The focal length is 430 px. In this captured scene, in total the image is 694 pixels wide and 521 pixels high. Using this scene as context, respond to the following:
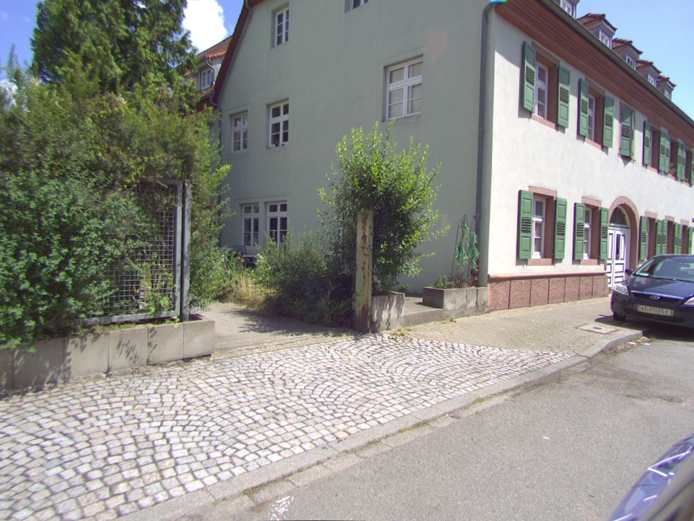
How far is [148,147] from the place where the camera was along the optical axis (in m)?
4.50

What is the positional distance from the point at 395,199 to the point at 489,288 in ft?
12.3

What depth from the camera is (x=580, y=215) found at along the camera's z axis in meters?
12.7

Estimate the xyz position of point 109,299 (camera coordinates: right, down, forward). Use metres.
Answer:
(-2.82, 0.45, 4.93)

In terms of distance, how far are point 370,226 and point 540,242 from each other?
6.22 m

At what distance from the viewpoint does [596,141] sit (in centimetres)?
1349

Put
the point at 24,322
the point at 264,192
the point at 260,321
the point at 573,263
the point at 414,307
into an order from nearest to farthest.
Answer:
the point at 24,322
the point at 260,321
the point at 414,307
the point at 573,263
the point at 264,192

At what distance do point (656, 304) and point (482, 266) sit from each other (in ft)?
10.4

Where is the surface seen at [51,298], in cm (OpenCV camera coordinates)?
(-264, 33, 368)

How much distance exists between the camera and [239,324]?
7.18 meters

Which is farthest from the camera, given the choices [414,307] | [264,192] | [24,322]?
[264,192]

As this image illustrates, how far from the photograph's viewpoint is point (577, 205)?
1266 centimetres

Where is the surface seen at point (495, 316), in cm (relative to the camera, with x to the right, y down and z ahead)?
(304, 110, 908)

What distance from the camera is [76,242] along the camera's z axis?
12.9 feet

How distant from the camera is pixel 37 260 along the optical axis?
12.1ft

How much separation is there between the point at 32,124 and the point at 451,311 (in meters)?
7.32

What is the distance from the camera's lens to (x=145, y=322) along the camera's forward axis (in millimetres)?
4762

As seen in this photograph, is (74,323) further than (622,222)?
No

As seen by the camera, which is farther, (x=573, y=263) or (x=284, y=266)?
(x=573, y=263)

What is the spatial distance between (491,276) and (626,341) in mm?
2712

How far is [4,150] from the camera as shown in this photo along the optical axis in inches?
140

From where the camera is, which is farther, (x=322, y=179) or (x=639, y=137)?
(x=639, y=137)

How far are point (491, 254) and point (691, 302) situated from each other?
11.5ft
